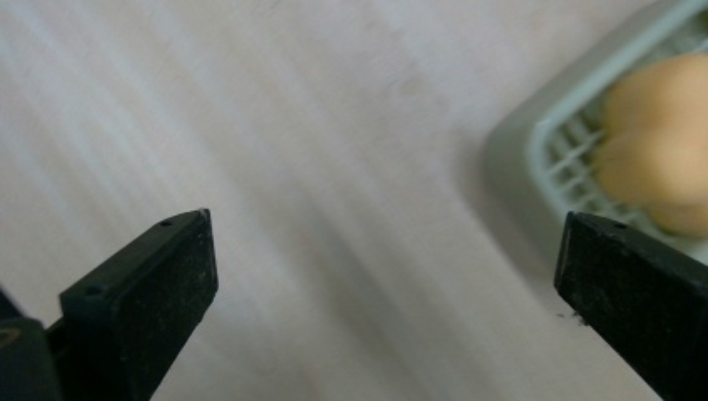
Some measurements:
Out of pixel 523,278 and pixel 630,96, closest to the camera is pixel 630,96.
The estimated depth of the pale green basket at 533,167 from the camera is 0.13 m.
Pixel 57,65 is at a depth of 0.15 m.
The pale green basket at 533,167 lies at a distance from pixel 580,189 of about 0.04 m.
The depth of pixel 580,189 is 0.15 m.
